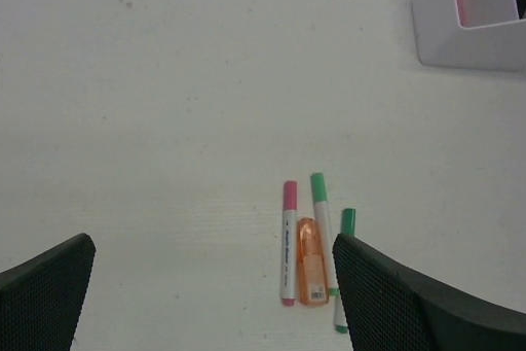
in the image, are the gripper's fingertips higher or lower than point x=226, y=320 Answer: Higher.
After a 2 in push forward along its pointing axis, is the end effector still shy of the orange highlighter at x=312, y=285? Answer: Yes.
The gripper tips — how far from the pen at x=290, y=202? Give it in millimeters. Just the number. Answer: 264
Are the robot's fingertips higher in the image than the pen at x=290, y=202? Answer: No.
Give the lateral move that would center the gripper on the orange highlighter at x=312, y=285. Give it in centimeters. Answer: right 8.6
